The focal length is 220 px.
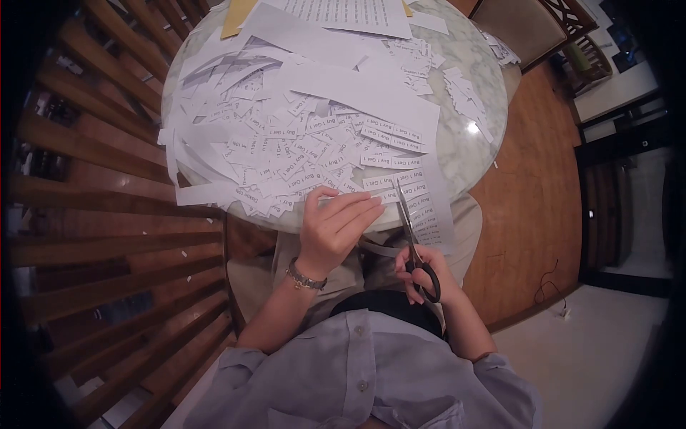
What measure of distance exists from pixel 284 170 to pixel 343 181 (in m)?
0.07

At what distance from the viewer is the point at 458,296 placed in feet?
0.80

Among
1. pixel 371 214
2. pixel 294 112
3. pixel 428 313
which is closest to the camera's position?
pixel 371 214

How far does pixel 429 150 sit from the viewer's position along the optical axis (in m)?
0.26

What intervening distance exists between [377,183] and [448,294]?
167mm

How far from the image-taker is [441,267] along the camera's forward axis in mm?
245

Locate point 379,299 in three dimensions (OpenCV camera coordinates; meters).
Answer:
(0.057, 0.143, 0.337)

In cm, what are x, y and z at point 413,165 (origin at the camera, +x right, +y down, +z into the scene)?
(8.8, -5.9, 26.7)

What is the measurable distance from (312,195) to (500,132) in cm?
32.5

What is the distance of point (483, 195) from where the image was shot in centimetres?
102.0

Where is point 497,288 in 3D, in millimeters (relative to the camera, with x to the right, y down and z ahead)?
(886, 442, 995)

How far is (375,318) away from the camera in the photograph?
0.27 meters

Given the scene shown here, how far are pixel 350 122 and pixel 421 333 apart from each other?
1.034 ft

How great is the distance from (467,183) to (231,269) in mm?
538

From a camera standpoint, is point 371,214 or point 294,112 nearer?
point 371,214

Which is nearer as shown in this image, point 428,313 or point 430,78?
point 430,78

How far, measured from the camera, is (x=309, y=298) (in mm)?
260

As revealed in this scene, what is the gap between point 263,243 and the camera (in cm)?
93.8

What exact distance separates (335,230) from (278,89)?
0.21 m

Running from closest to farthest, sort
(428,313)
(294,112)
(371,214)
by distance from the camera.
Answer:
1. (371,214)
2. (294,112)
3. (428,313)

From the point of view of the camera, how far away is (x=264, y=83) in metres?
0.26

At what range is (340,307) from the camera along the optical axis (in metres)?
0.33
